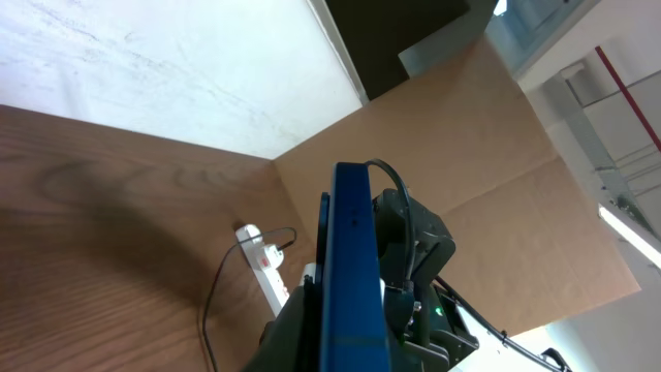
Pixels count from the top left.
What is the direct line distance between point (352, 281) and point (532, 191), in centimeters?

102.4 cm.

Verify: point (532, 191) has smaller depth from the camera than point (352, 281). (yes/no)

No.

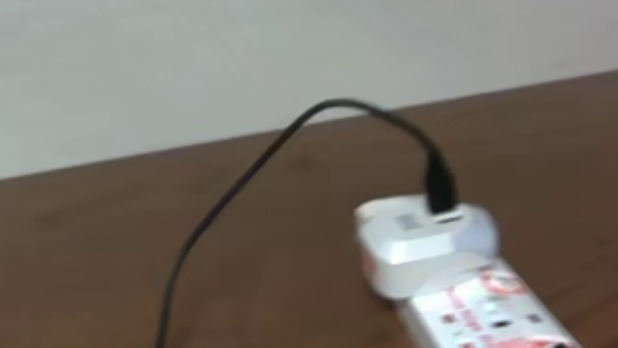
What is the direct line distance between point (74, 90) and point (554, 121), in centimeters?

43.3 cm.

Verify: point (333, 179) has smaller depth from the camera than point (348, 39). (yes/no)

Yes.

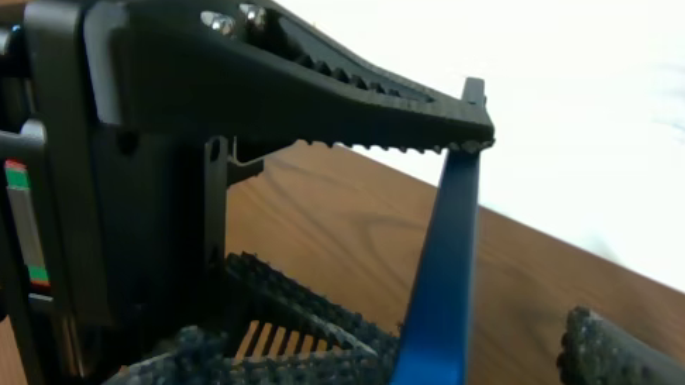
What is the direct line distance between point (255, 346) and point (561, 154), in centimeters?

33.0 cm.

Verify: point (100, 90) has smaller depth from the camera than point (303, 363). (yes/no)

Yes.

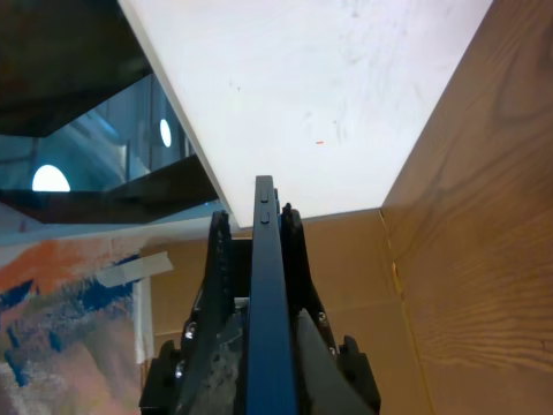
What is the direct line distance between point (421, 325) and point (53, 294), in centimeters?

89.3 cm.

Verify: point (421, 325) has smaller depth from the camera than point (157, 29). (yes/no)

No.

